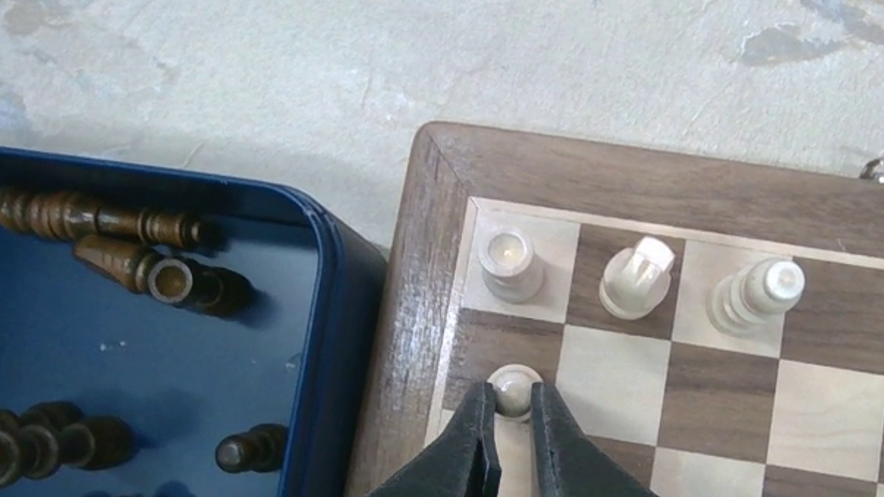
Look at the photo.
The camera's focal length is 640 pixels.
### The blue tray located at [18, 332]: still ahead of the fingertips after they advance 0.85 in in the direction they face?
Yep.

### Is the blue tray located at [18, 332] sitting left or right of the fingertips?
Left.

